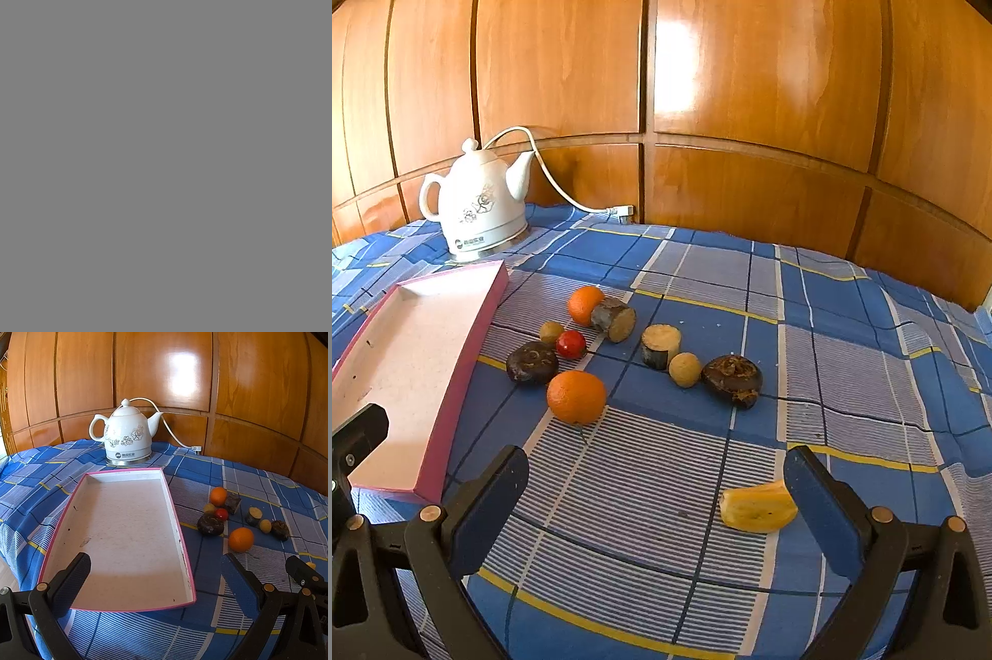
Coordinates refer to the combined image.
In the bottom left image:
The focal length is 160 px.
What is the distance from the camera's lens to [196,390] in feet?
1.444

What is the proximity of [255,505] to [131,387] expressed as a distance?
0.577m

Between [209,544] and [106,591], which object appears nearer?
[106,591]

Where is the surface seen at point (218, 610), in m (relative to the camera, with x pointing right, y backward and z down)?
(0.067, -0.140, 0.135)

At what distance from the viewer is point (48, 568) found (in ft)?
0.477

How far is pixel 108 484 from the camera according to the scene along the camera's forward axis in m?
0.343

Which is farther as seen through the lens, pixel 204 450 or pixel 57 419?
pixel 57 419

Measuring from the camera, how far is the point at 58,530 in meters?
0.195

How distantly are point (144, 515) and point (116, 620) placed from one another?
0.173 meters

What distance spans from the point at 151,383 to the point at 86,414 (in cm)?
34.0

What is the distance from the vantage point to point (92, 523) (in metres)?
0.242

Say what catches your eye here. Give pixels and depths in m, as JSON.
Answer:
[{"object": "white ceramic electric kettle", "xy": [128, 438], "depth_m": 0.395}]

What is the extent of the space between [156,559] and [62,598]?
0.493 feet

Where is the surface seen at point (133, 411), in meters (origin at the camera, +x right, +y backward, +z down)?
(-0.083, -0.394, -0.244)

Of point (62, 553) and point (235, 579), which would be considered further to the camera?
point (62, 553)

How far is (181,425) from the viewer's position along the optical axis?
530mm

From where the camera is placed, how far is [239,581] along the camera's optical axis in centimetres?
7.3

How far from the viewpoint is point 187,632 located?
0.122 meters
